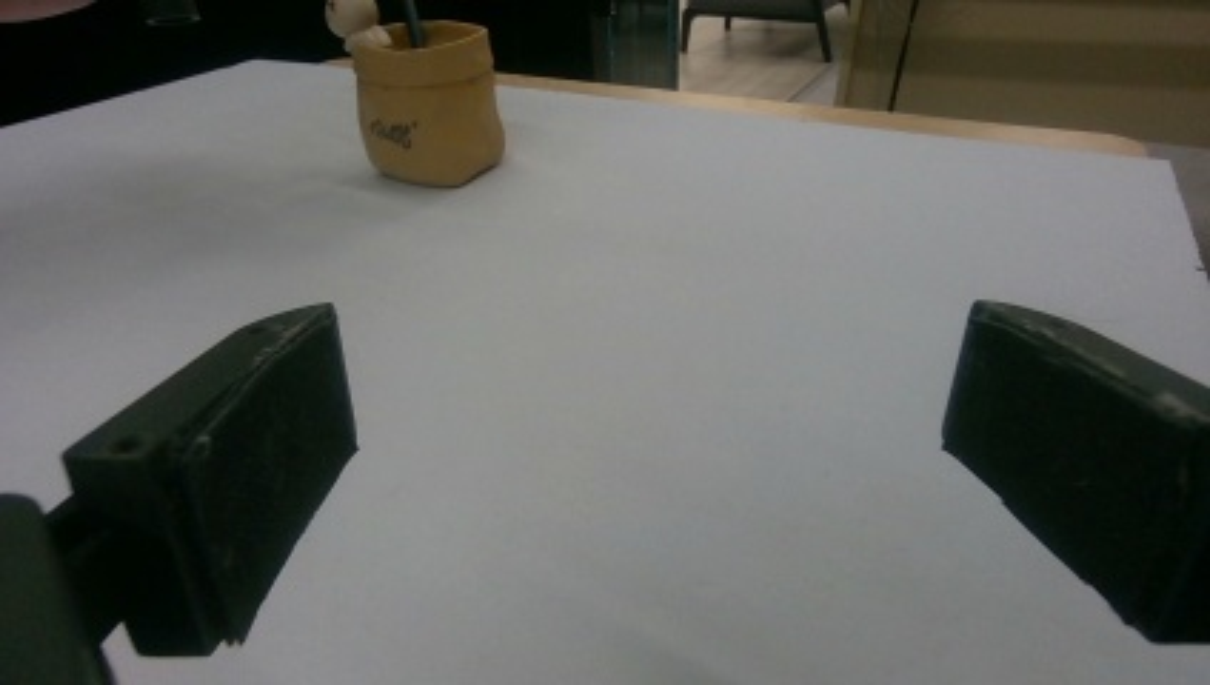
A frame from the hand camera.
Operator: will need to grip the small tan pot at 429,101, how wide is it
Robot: Around 7.6 cm.
